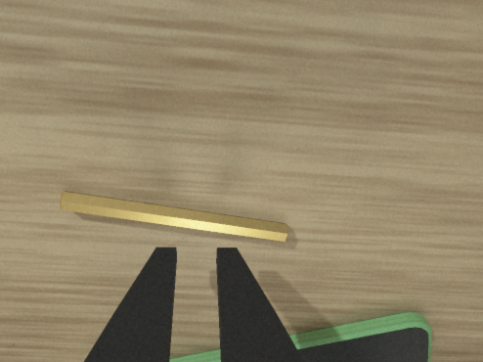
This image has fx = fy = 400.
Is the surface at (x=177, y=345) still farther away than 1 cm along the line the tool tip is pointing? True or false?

true

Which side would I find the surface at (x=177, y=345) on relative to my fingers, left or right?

left

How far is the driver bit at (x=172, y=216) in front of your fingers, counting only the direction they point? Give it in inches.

0.5

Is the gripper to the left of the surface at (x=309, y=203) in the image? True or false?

true

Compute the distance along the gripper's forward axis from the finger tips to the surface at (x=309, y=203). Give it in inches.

0.8

